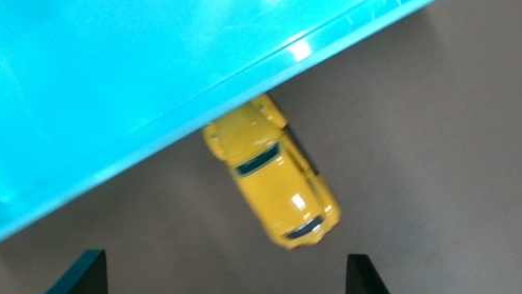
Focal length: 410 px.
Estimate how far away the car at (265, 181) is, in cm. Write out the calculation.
Physical size ≈ 4.6 cm
Edge pixels: (243, 196), (305, 155)
Size in pixels = √((305 - 243)² + (196 - 155)²) = 74 px
Distance from the camera = focal length × physical size / size in pixels = 410 × 4.6 / 74 = 25.5 cm
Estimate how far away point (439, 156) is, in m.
0.262
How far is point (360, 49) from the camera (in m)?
0.252
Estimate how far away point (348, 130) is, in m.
0.262
